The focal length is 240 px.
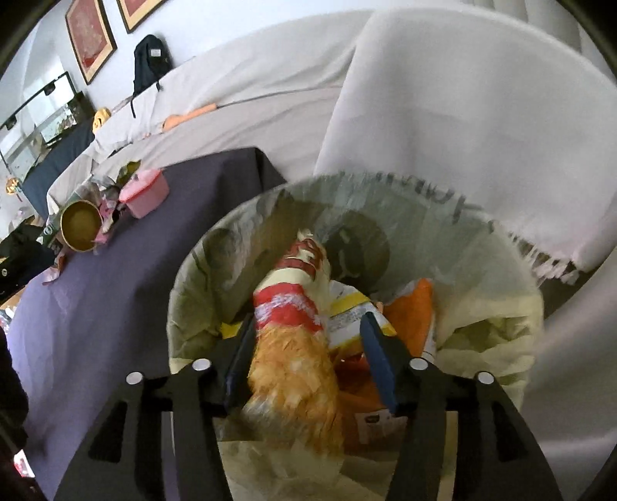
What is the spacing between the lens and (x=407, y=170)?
0.580 ft

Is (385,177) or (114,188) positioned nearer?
(385,177)

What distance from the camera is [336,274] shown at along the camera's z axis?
0.183m

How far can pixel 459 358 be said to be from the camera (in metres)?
0.107

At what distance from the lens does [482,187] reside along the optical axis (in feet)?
0.527

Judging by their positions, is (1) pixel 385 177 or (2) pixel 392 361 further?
(1) pixel 385 177

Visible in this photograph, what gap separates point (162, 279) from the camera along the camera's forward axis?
16.0cm

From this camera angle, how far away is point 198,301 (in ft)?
0.455

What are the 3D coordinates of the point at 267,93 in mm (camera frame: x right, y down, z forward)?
(-150, -585, 689)

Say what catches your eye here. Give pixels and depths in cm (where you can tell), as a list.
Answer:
- bag-lined wicker bin [501,308]: 9.8 cm
- orange packet [415,313]

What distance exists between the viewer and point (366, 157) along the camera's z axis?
17.7cm

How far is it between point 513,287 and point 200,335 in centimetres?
18.5

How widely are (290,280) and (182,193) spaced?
0.206 metres

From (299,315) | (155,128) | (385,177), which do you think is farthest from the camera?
(155,128)

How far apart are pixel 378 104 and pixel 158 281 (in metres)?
0.213

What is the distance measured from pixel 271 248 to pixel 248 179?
0.394 feet

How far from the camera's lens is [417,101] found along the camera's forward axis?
13.4cm

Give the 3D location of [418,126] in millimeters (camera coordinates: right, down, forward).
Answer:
(83, -102, 149)
